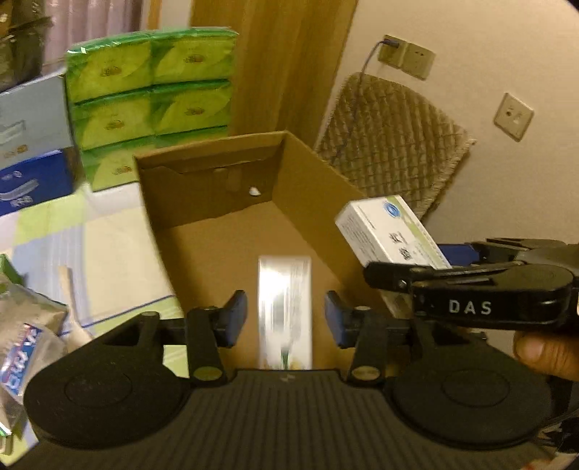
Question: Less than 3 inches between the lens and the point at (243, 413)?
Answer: yes

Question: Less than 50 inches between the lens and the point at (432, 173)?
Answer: yes

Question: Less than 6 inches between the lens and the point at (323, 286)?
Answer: no

